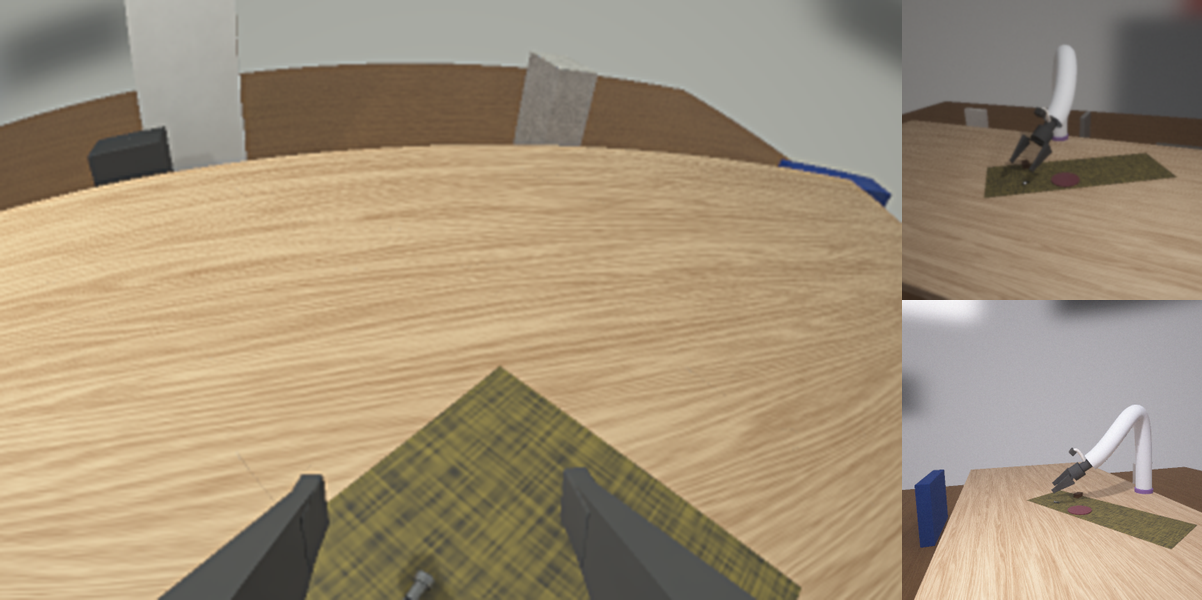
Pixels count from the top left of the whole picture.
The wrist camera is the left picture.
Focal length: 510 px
The bolt at (413, 596) — how much sideways and how much up or down to line up? Answer in a sentence. Depth aside, aligning with the bolt at (413, 596) needs a move of 1.3cm left and 5.9cm down.
How far forward of the tool tip is the bolt at (413, 596), along the tool axis? Answer in a sentence. The along-axis distance from the fingertips to the bolt at (413, 596) works out to 2.2cm.
